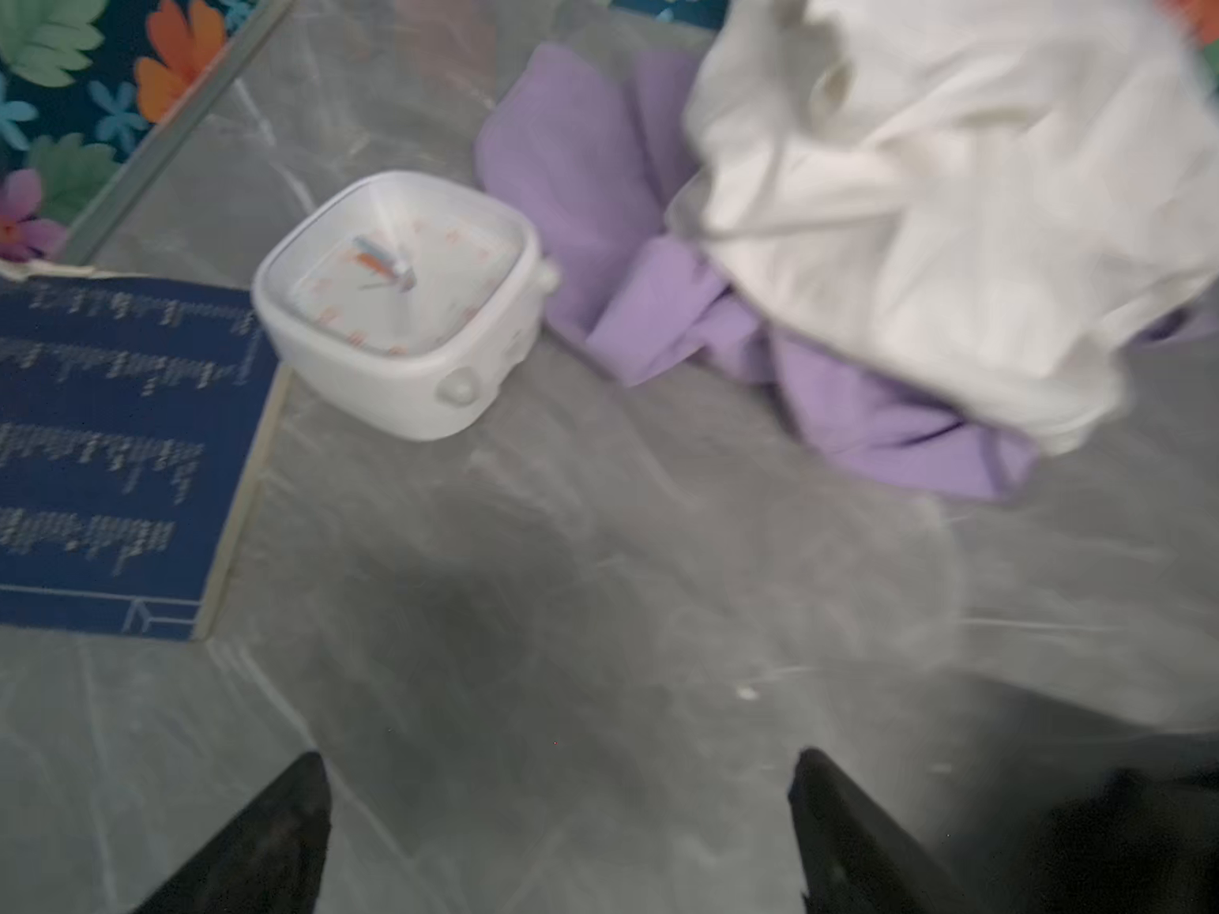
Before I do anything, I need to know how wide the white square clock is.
About 102 millimetres, judging by the image.
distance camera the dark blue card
Depth: 192 millimetres.
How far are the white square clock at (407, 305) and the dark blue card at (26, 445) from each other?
Around 146 millimetres.
